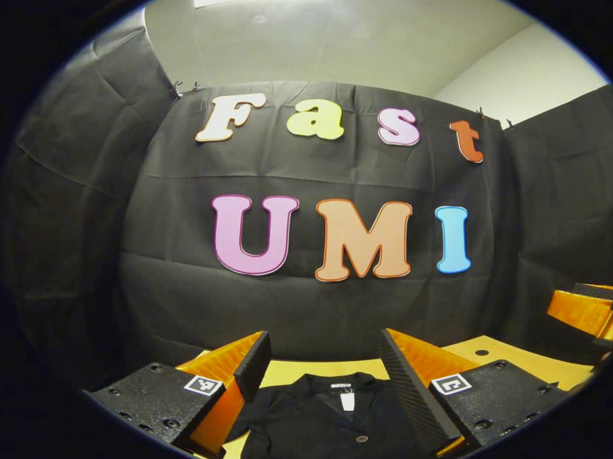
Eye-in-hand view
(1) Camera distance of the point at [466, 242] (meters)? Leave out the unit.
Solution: 0.668
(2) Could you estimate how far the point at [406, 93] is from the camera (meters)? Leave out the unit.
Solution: 0.809
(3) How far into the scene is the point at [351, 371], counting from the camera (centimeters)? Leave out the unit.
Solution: 53.5
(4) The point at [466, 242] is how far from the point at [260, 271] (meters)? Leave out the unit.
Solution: 0.755
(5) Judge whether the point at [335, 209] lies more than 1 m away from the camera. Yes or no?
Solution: no
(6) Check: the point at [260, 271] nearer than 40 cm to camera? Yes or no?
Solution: no
